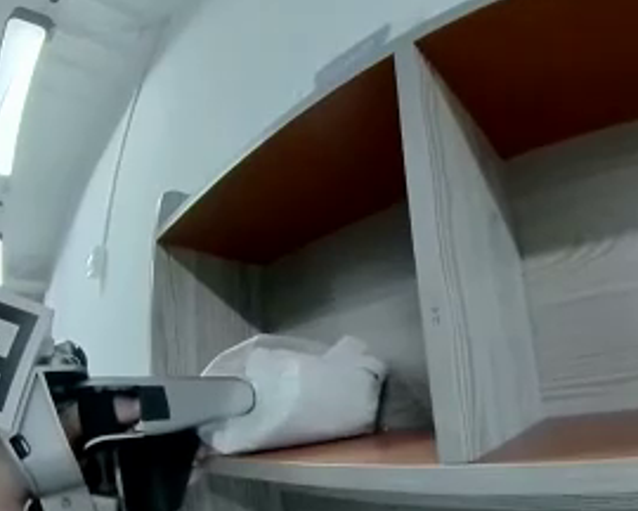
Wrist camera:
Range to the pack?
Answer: The z-distance from the camera to the pack is 9.2 inches.
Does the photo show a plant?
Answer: No
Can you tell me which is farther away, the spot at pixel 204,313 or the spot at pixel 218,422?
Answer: When the spot at pixel 204,313 and the spot at pixel 218,422 are compared by camera distance, the farther is the spot at pixel 204,313.
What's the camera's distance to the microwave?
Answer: I can't answer that: there isn't a microwave in the photo.
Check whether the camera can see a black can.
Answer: No
